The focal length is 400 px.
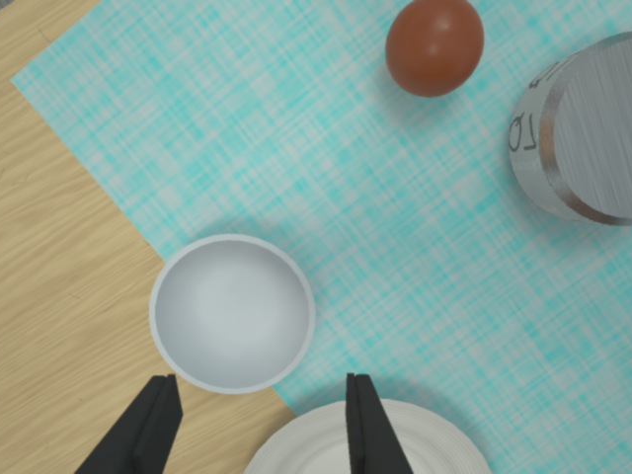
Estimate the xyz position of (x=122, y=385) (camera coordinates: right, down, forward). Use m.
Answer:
(-0.107, 0.082, 0.220)

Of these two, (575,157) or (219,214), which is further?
(219,214)

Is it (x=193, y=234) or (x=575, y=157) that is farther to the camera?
(x=193, y=234)

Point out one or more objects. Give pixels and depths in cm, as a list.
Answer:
- ball [434, 46]: 16.2 cm
- can [619, 130]: 17.6 cm
- bowl [232, 314]: 21.2 cm

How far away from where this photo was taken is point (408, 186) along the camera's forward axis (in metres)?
0.21

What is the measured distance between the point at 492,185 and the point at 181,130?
16.4 cm

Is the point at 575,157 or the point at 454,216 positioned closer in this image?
the point at 575,157

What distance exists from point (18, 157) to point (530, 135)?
9.87 inches

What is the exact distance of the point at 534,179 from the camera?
0.628 feet

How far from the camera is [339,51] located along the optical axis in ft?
0.66

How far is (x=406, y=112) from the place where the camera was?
0.21 m

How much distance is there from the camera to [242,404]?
0.22 m

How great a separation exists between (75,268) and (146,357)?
2.40 inches

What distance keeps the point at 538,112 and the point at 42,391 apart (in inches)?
11.39

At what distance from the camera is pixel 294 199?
8.25 inches

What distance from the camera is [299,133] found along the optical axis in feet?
0.67

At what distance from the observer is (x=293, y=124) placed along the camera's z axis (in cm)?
20.4

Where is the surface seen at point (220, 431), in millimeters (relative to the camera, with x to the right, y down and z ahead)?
(-54, 109, 225)
